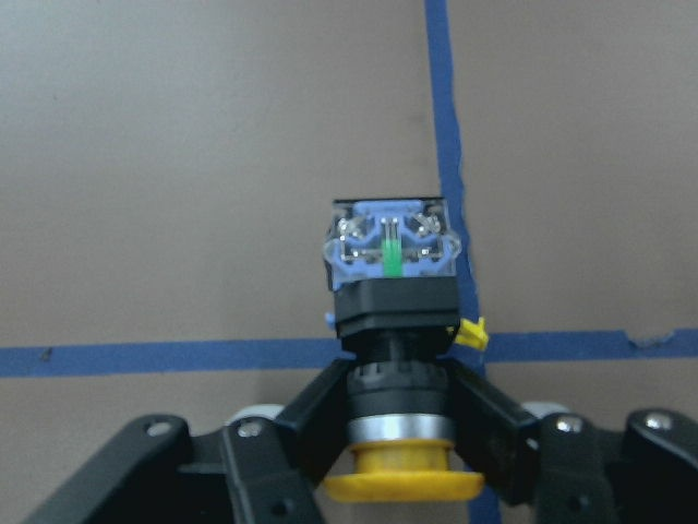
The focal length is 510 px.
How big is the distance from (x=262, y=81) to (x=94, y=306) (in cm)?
10.4

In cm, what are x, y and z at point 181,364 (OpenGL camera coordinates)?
(-5.6, -3.3, -16.1)

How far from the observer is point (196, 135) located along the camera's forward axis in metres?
0.191

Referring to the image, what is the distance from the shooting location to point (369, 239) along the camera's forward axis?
0.141 m

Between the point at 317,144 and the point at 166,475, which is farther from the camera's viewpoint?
the point at 317,144

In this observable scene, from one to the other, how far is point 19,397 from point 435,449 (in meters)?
0.128

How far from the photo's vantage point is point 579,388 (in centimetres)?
16.0

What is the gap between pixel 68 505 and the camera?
0.084m

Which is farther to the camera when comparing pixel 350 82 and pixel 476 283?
pixel 350 82

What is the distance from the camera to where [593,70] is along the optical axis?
8.02 inches

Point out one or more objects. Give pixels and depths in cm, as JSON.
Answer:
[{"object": "grey-white terminal block", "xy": [392, 246], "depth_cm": 13.9}, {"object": "cap", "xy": [402, 483], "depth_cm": 11.5}]

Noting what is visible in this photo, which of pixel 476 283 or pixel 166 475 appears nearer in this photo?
pixel 166 475

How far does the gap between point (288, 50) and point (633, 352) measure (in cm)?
16.8

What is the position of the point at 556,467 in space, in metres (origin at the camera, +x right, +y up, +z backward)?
(0.036, -0.037, -0.091)

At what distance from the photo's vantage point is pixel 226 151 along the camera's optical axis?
0.189 meters

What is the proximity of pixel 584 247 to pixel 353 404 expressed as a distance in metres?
0.101

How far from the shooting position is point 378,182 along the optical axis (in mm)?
185

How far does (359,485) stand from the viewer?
11.6 cm
